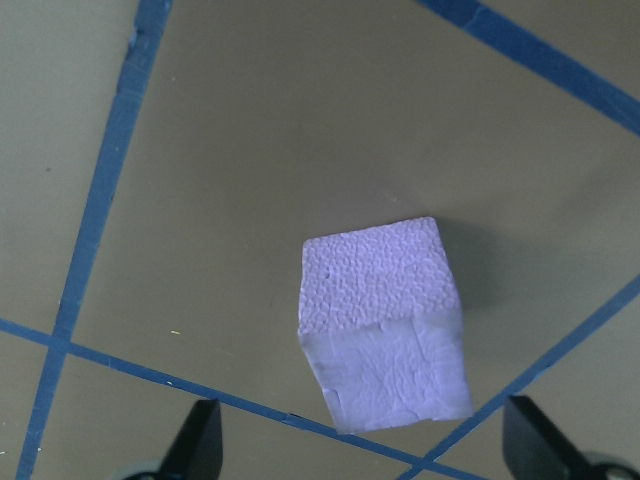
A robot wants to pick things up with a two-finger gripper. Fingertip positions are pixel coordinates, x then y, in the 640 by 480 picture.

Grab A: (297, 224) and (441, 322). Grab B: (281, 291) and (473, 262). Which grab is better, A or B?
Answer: B

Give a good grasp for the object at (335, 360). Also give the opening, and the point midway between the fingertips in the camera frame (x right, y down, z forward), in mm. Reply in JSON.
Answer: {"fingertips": [[279, 318], [489, 304]], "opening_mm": 87, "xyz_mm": [24, 31, 192]}

